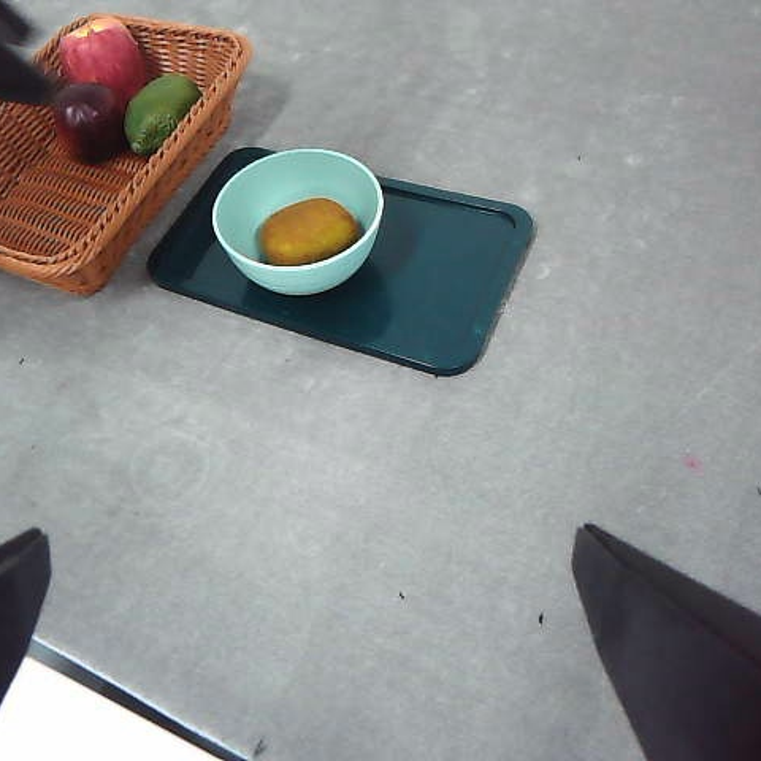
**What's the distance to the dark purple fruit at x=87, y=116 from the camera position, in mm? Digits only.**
585

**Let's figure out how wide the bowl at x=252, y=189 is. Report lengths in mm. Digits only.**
120

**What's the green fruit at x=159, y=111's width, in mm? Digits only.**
44

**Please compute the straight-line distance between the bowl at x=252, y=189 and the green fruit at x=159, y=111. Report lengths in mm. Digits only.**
119

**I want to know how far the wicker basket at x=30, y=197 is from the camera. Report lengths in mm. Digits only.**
616

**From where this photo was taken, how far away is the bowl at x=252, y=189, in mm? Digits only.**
533

